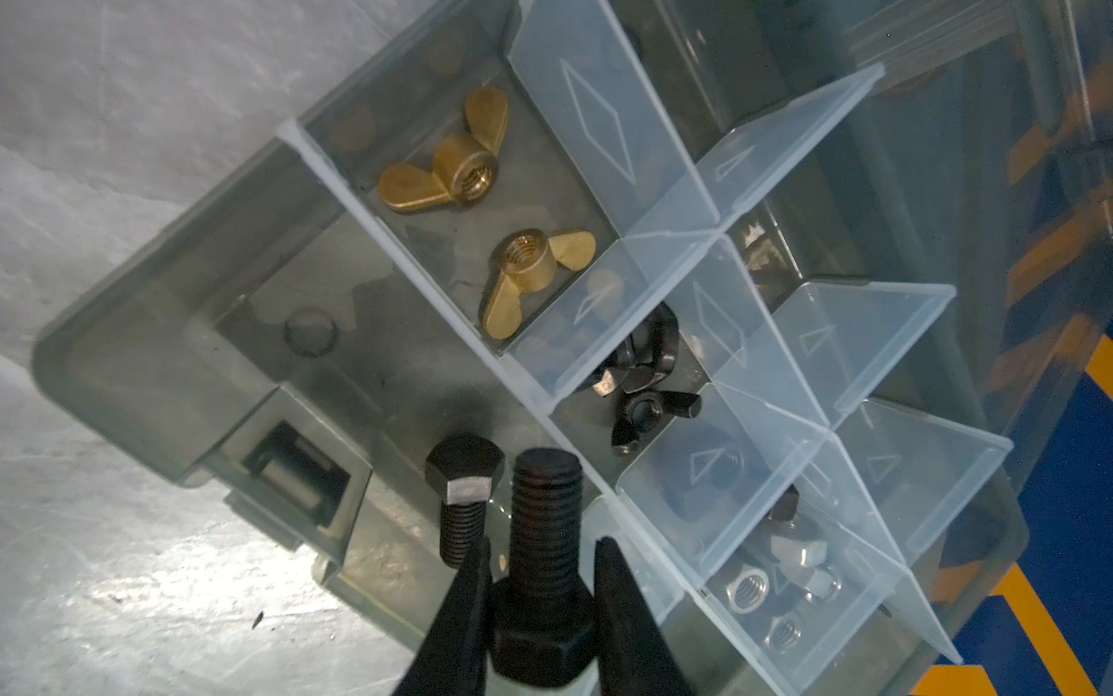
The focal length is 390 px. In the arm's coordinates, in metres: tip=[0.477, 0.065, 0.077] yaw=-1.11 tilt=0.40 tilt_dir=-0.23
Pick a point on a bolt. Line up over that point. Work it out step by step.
Bolt: at (465, 460)
Going straight down, the gripper lands at: (507, 474)
Error right in the picture ≈ -0.013 m
Error up in the picture ≈ 0.007 m
Picture right, in the arm's axes = (cos(yaw), sin(yaw)) = (cos(-1.11), sin(-1.11)) = (0.445, -0.896)
Picture up, in the arm's axes = (-sin(yaw), cos(yaw)) = (0.896, 0.445)
Move = error right × picture right + error up × picture up = -0.013 × (0.445, -0.896) + 0.007 × (0.896, 0.445) = (0.000, 0.015) m
Target = tip + move = (0.477, 0.065) + (0.000, 0.015) = (0.477, 0.080) m
Length of the move = √(0.000² + 0.015²) = 0.015 m
Lined up already (within 0.02 m)? 0.015 < 0.02, so yes
